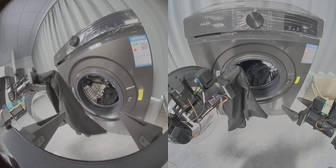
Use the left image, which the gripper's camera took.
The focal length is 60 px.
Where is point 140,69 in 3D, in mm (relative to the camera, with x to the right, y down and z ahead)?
(198, -53, 140)

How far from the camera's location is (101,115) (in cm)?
37.8

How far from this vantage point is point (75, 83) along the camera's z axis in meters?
0.398

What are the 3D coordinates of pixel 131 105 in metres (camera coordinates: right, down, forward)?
(0.233, 0.107, 0.211)

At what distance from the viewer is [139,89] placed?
0.542 feet

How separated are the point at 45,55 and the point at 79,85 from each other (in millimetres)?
1887

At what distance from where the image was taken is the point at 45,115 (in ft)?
3.754

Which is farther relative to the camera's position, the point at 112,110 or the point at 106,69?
the point at 112,110

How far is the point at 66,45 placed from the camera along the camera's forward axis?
0.990 feet

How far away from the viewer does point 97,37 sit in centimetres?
18.1

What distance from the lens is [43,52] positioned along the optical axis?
5.000 feet

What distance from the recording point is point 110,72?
229 millimetres

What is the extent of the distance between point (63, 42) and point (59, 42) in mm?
146

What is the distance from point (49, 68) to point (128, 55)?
2.031 m

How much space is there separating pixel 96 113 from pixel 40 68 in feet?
9.899

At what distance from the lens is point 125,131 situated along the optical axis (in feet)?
0.973

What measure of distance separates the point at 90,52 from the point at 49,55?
1.622 metres

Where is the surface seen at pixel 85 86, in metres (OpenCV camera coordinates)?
(0.013, 0.033, 0.688)

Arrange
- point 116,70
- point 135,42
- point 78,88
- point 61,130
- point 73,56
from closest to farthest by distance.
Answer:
1. point 135,42
2. point 116,70
3. point 73,56
4. point 78,88
5. point 61,130

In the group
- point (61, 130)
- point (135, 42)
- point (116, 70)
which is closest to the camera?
point (135, 42)

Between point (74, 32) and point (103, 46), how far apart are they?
92.3 centimetres

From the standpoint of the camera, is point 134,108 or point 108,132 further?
point 108,132

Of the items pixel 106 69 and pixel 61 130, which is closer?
pixel 106 69
